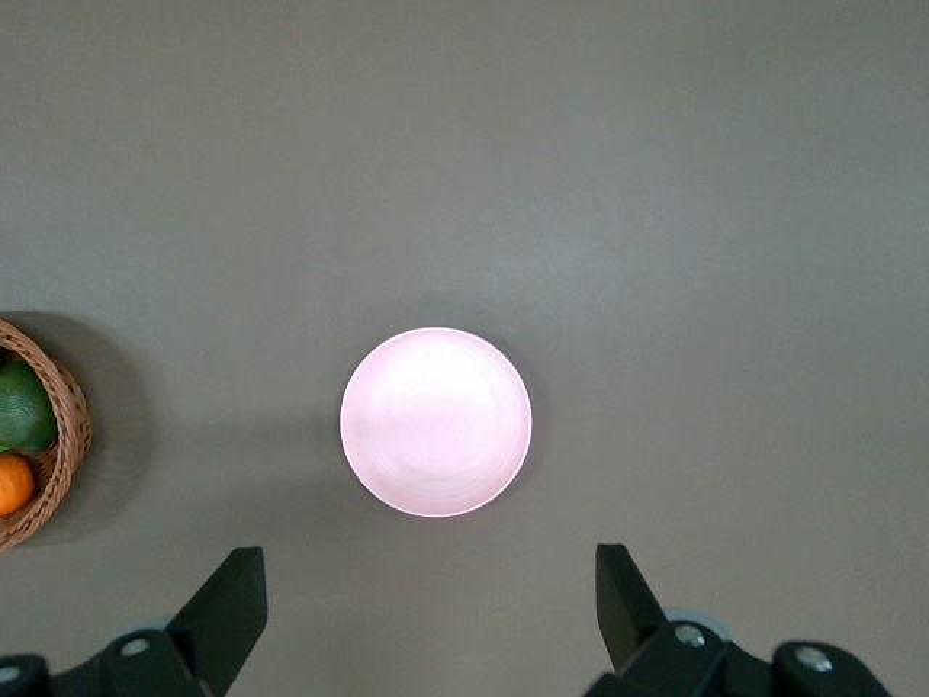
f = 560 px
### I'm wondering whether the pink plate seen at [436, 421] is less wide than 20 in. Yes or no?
yes

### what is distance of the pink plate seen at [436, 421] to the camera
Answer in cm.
59.0

